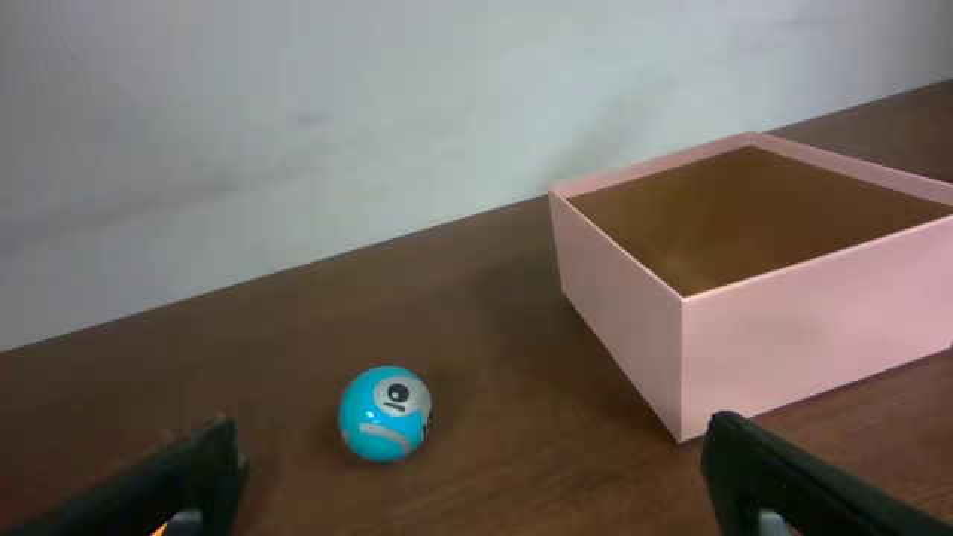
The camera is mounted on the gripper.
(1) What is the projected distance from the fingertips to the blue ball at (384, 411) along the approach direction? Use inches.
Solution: 5.9 in.
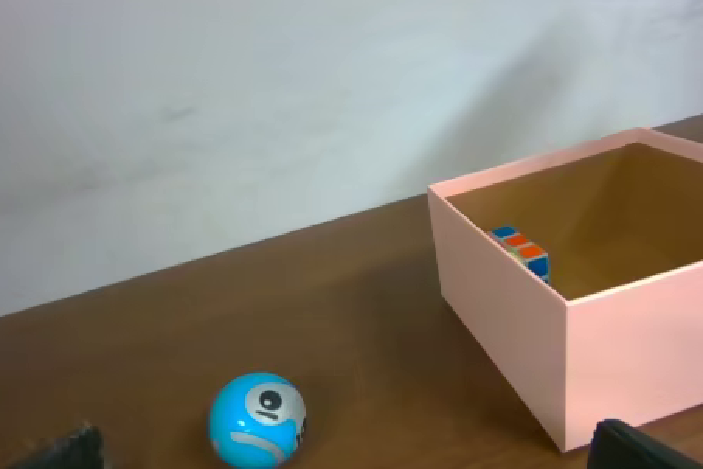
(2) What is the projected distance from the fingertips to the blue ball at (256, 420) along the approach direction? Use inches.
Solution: 5.9 in.
